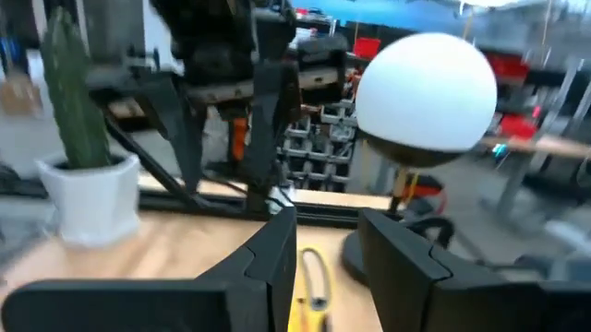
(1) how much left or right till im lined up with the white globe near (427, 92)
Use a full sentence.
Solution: Measured sideways from the fingers, the position of the white globe near (427, 92) is 0.16 meters to the right.
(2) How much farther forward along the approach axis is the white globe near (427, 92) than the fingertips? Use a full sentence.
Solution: Depth-wise, along the approach, the white globe near (427, 92) lies in front of the fingers by 0.31 meters.
